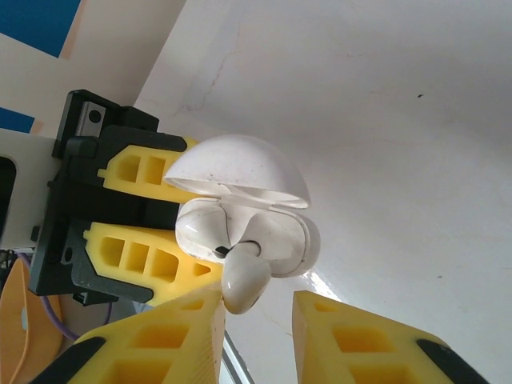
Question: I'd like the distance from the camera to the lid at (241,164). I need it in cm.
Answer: Roughly 8.5 cm

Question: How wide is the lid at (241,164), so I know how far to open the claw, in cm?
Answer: Roughly 1.7 cm

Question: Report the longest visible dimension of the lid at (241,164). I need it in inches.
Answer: Roughly 1.5 in

